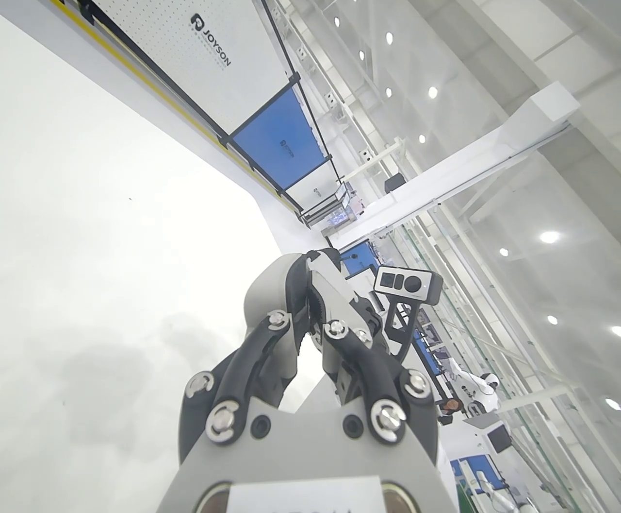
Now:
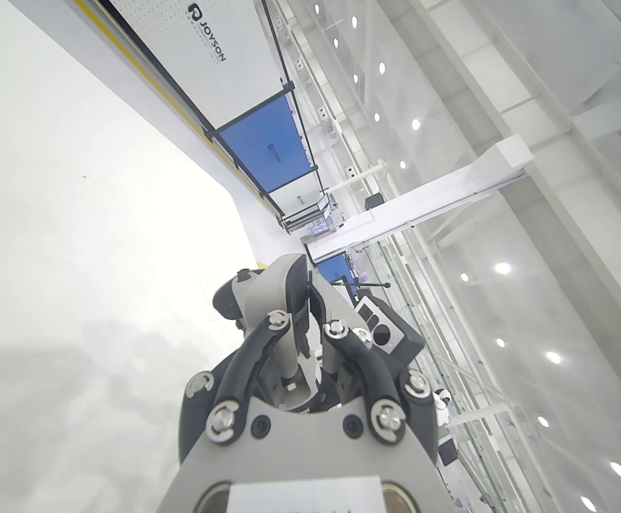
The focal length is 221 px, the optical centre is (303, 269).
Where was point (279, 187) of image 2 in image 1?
[295, 182]
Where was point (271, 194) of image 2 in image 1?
[288, 191]
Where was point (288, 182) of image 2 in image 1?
[303, 176]
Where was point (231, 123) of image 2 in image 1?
[242, 126]
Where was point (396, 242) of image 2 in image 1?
[422, 222]
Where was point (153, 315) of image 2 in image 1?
[202, 318]
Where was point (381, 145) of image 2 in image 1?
[397, 122]
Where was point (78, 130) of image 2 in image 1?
[114, 155]
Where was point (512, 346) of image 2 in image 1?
[567, 322]
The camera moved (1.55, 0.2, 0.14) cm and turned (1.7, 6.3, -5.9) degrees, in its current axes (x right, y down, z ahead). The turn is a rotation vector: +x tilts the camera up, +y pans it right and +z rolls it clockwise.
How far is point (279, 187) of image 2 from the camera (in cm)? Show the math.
Same point in image 1: (295, 182)
Lens distortion: small
With the camera's turn undone = (295, 182) rotated by (-1.7, -6.3, 5.9) degrees = (279, 187)
Parallax in x = 279 - 279 = 0 px, too small to triangulate
Depth ~ 330.5 cm
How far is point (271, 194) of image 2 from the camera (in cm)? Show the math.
Same point in image 1: (288, 191)
Lens distortion: small
With the camera's turn undone = (288, 191) rotated by (-1.7, -6.3, 5.9) degrees = (271, 195)
Parallax in y = 195 - 194 = 1 px, too small to triangulate
Depth ~ 342.3 cm
